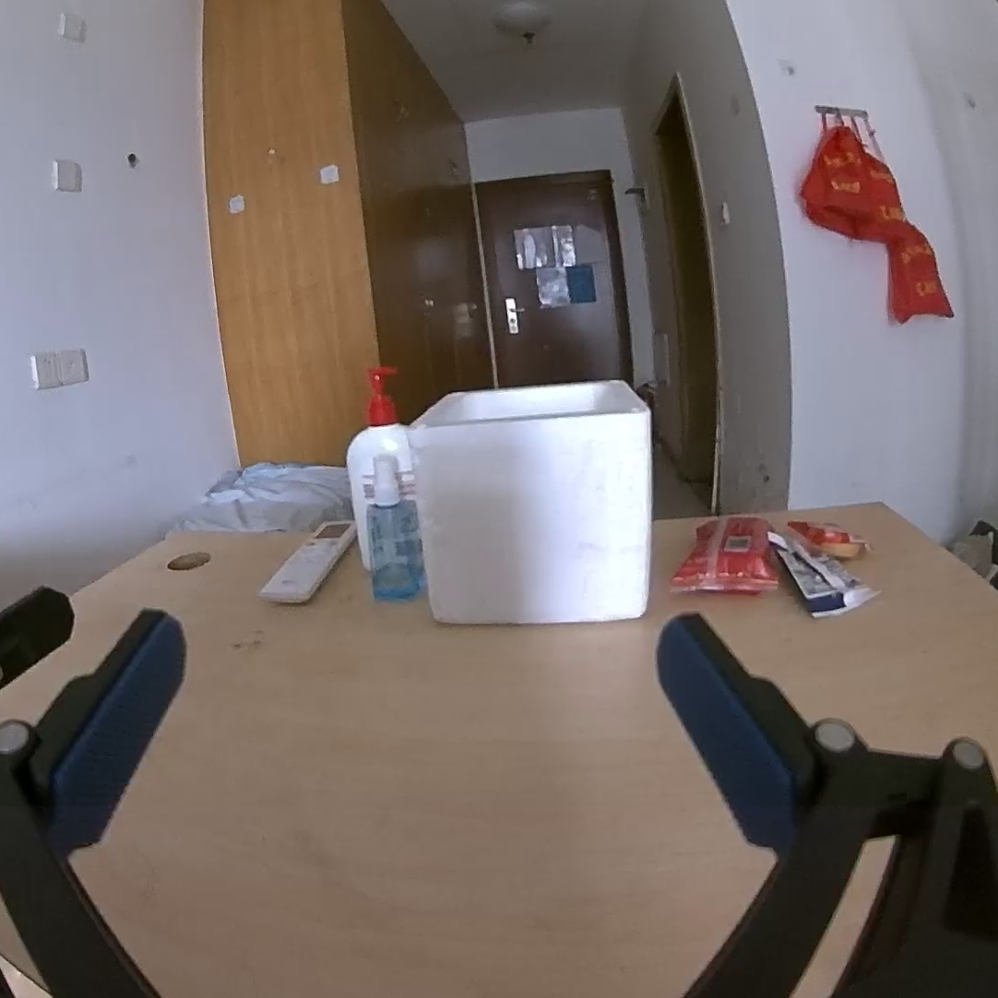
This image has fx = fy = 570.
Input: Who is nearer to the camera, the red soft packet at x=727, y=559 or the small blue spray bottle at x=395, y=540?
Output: The red soft packet.
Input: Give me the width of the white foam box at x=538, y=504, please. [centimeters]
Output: Approx. 16.8cm.
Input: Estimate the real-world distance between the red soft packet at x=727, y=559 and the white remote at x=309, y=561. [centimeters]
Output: Approx. 38.7cm.
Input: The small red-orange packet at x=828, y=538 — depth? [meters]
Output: Approx. 0.398m.
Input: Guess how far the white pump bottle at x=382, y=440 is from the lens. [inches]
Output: Approx. 20.0in.
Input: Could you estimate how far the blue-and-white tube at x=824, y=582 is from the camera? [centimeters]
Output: Approx. 36.2cm.
